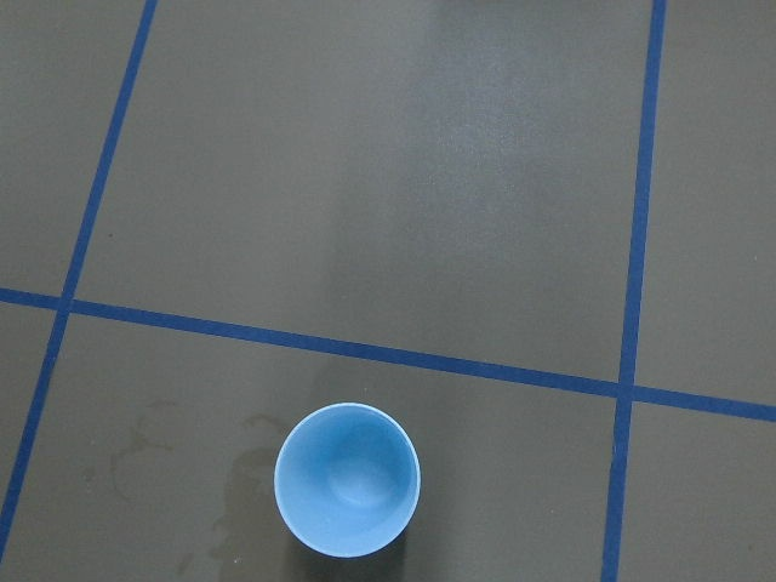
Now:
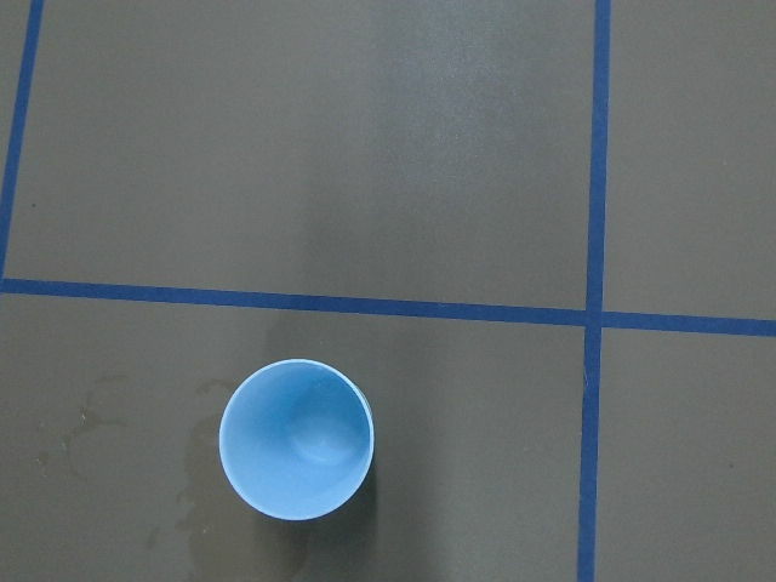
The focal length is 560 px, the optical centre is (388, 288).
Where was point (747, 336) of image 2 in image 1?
[771, 422]
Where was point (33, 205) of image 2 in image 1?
[110, 236]
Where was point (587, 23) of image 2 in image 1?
[633, 119]
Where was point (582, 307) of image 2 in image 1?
[615, 379]
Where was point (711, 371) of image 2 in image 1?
[735, 452]
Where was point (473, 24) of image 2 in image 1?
[529, 111]
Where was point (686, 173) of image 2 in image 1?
[719, 263]
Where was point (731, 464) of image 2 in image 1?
[751, 546]
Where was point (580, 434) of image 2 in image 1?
[606, 502]
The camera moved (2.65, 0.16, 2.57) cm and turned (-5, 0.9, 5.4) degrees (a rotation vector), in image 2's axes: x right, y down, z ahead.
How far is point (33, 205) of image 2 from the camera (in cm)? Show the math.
Same point in image 1: (110, 236)
Lens distortion: small
Without the rotation = (110, 236) rotated by (5, -0.9, -5.4) degrees = (90, 213)
Disparity in x = 90 − 33 = 57 px
Pixels from centre = 90 − 388 = -298 px
Depth = (focal length × move right − pixels from centre × move ahead) / disparity = (560 × 2.65 − (-298) × 2.57) / 57 = (1484 − (-765.86)) / 57 = 2249.86 / 57 = 39.5 cm
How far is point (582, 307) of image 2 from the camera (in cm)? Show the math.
Same point in image 1: (615, 379)
Lens distortion: small
Without the rotation = (615, 379) rotated by (5, -0.9, -5.4) degrees = (608, 308)
Disparity in x = 608 − 582 = 26 px
Pixels from centre = 608 − 388 = 220 px
Depth = (focal length × move right − pixels from centre × move ahead) / disparity = (560 × 2.65 − 220 × 2.57) / 26 = (1484 − 565.4) / 26 = 918.6 / 26 = 35.3 cm
